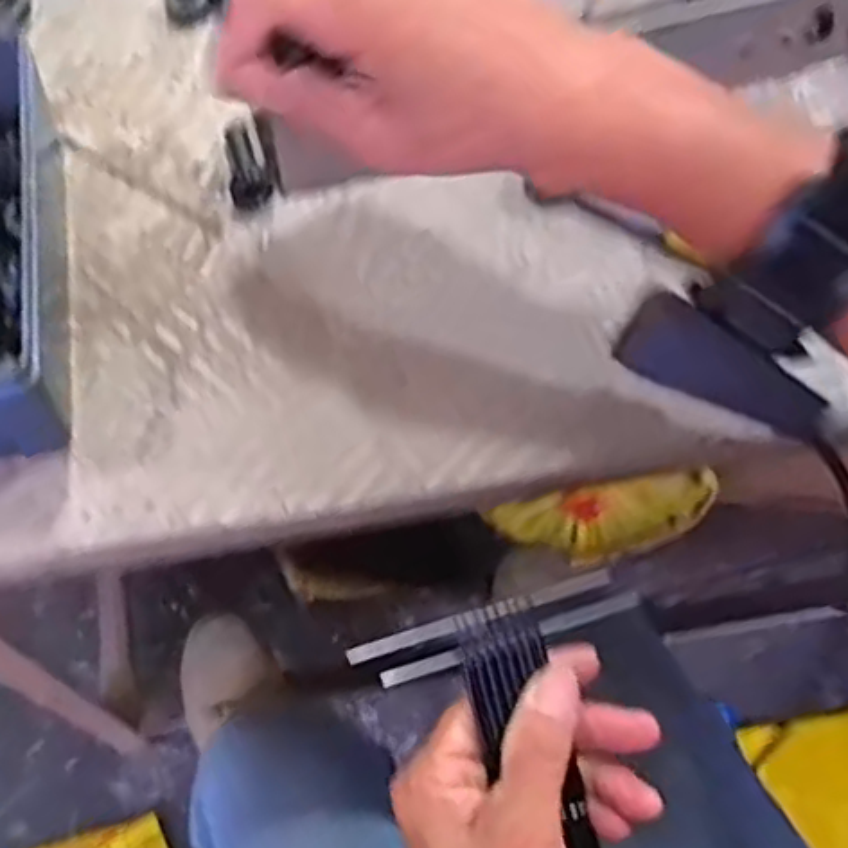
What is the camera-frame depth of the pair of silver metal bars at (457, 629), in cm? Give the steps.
Edge pixels: (350, 667), (613, 582)
Physical span parallel to the image plane: about 9.5 cm
Apparent span = sqrt((613 - 350)^2 + (667 - 582)^2) = 276 px
Focal length: about 1010 px
Distance from the camera = focal length * physical span / apparent span = 1010 * 9.5 / 276 = 34.8 cm
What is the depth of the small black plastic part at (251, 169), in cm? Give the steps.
Edge pixels: (247, 117), (256, 211)
Physical span parallel to the image plane: about 3.9 cm
Apparent span = sqrt((256 - 247)^2 + (211 - 117)^2) = 94 px
Distance from the camera = focal length * physical span / apparent span = 1010 * 3.9 / 94 = 41.9 cm
